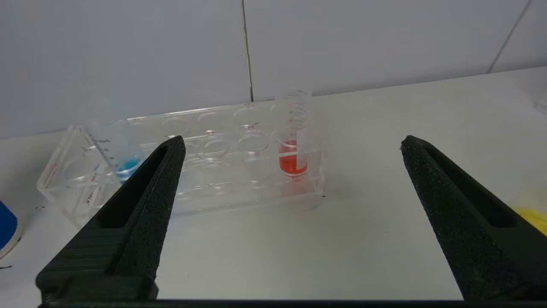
Find the distance between the surface at (488, 93) and the camera. -> 41.8 centimeters
The surface at (26, 48) is how far from the camera? -> 30.6 centimeters
Between the surface at (26, 48) and the surface at (488, 93), what's the distance? -> 61.7 centimeters
